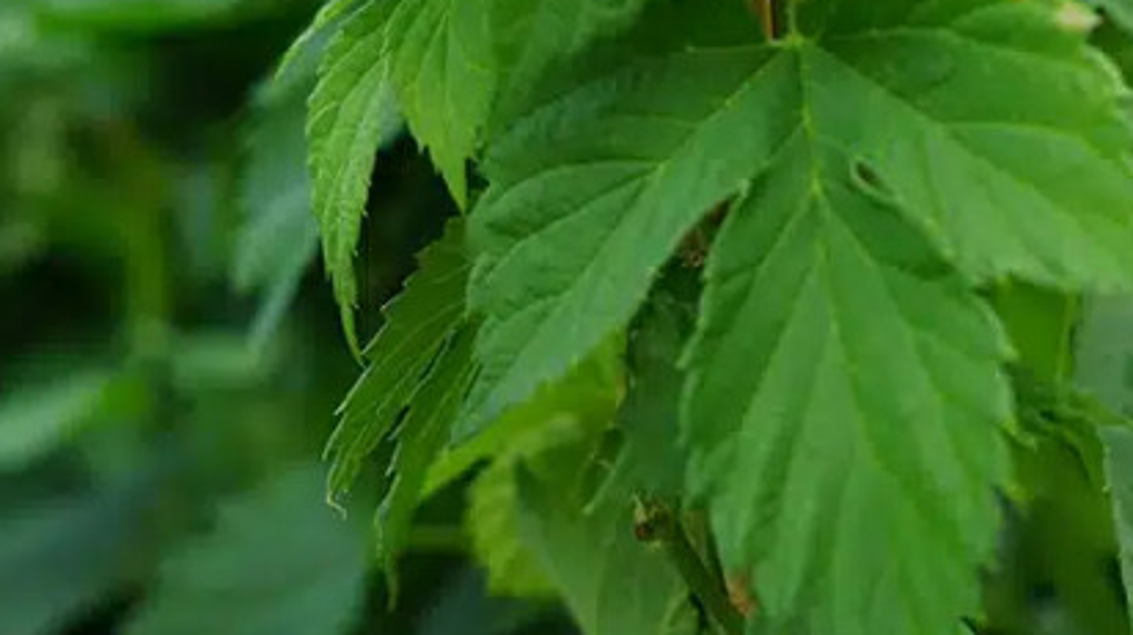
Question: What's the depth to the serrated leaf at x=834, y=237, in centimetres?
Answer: 52.9 cm

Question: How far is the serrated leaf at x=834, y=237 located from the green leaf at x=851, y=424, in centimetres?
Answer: 3.1 cm

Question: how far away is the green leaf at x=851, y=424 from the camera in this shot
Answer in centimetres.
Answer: 51.4 cm

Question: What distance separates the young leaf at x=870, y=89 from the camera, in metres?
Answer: 0.546 m

